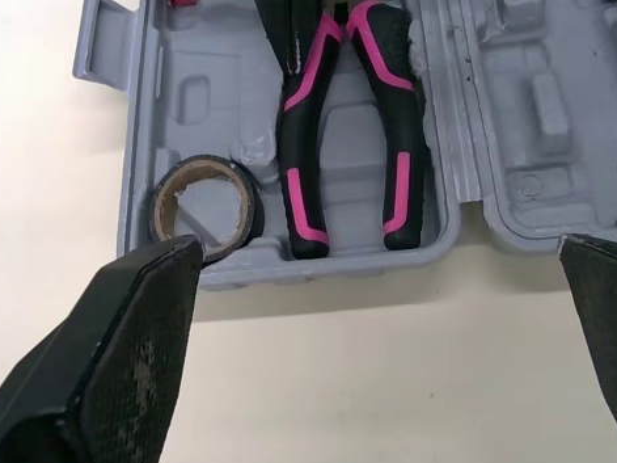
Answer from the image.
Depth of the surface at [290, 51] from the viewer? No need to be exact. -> 183 millimetres.
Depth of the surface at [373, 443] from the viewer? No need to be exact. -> 168 millimetres.
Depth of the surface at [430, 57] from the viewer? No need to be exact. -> 185 millimetres.
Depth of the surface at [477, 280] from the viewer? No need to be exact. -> 175 millimetres.
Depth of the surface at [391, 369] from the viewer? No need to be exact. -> 173 millimetres.
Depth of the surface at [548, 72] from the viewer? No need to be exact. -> 183 millimetres.
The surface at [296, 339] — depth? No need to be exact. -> 183 millimetres.
